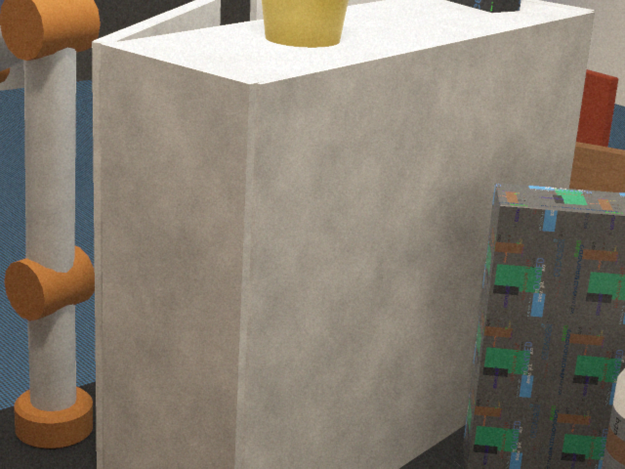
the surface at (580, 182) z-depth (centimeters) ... 232.0
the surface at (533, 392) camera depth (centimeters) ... 105.7
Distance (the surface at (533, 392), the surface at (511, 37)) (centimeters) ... 32.5
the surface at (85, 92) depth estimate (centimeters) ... 576.6
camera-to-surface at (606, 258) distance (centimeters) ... 100.5
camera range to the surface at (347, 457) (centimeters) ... 102.9
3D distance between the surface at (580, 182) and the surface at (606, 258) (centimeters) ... 135.1
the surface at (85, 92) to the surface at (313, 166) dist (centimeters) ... 506.8
